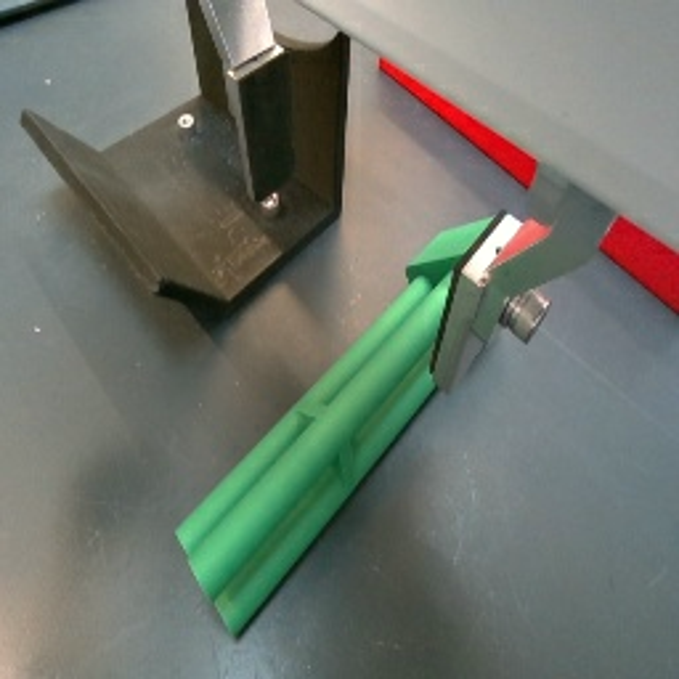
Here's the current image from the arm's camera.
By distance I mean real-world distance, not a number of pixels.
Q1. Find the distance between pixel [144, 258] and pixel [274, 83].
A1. 7.1 cm

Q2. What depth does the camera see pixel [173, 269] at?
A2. 16.9 cm

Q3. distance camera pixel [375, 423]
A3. 15.4 cm

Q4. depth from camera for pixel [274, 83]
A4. 15.8 cm

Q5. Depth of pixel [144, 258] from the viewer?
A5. 15.6 cm

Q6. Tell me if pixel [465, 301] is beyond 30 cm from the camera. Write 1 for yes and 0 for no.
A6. 0

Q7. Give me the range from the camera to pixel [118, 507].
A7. 15.0 cm

